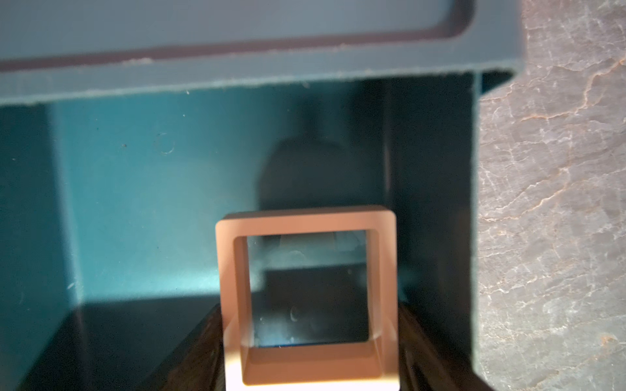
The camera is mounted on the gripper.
1. If you measured from the camera, would the spot at (498, 141) or the spot at (116, 233) be closer?
(a) the spot at (116, 233) (b) the spot at (498, 141)
(a)
2. How far is the spot at (416, 195) from me, looking through this camera?
(a) 33.9 inches (b) 3.6 inches (c) 7.6 inches (d) 16.0 inches
(b)
3. How far from the camera would you say the spot at (148, 160) is?
(a) 2.1 inches (b) 1.0 inches (c) 9.8 inches (d) 4.6 inches
(d)
